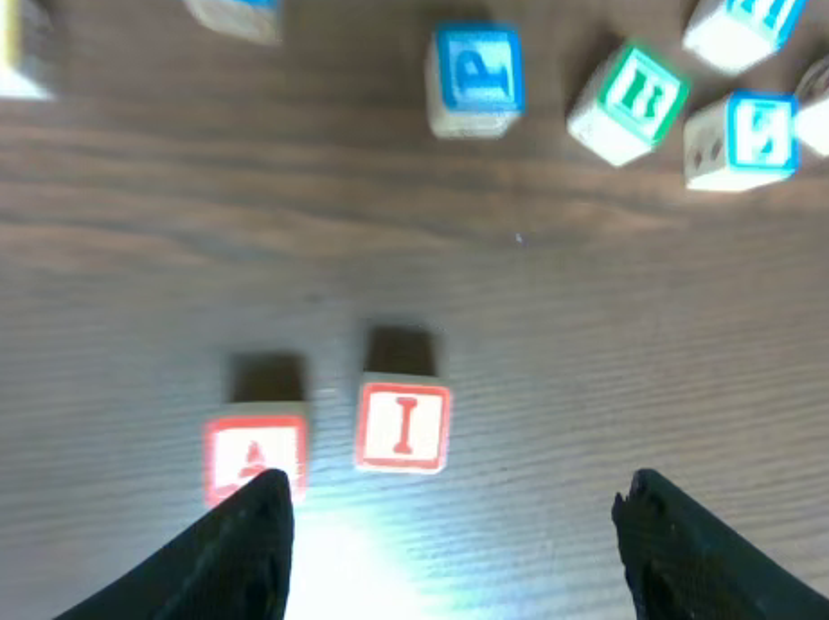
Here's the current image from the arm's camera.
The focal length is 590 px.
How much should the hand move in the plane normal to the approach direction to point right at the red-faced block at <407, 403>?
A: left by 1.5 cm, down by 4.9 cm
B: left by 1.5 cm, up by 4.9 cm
A
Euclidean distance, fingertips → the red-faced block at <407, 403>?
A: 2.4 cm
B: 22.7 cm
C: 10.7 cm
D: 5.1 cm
C
